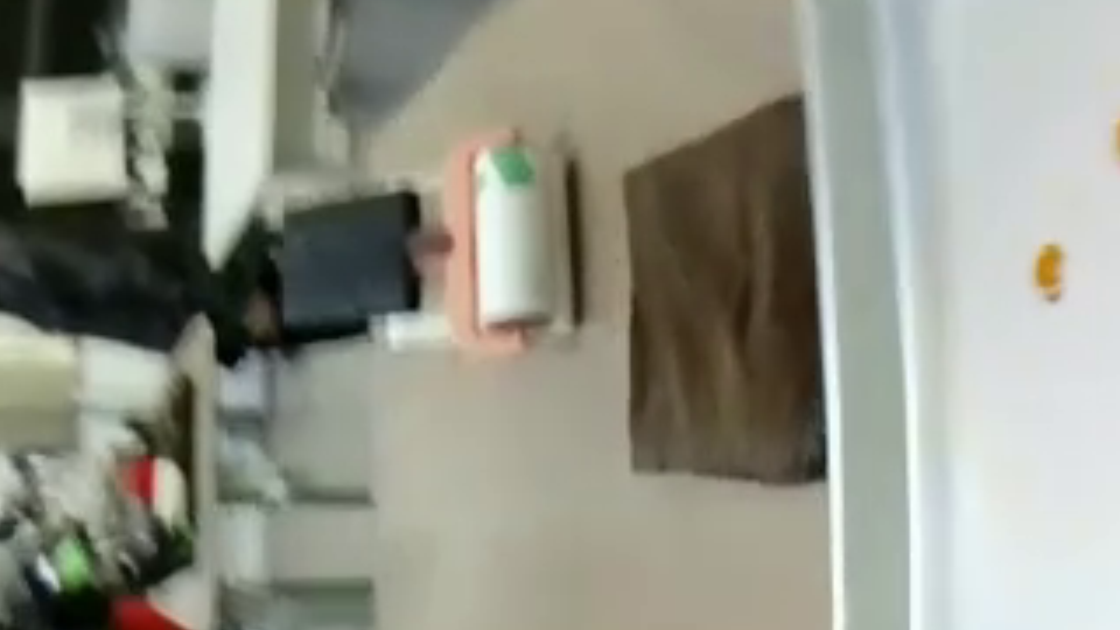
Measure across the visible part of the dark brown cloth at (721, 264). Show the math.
True size ≈ 15.9 cm
Opposite edges: (718, 129), (728, 479)
Apparent size = √((728 − 718)² + (479 − 129)²) = 350 px
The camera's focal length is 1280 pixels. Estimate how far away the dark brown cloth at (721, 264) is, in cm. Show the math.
Distance from the camera = focal length × true size ÷ apparent size = 1280 × 15.9 ÷ 350 = 58.1 cm
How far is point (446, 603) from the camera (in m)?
0.972
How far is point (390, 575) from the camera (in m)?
1.131
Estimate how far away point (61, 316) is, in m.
2.564
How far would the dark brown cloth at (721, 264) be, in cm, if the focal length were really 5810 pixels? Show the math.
Distance from the camera = focal length × true size ÷ apparent size = 5810 × 15.9 ÷ 350 = 263.9 cm
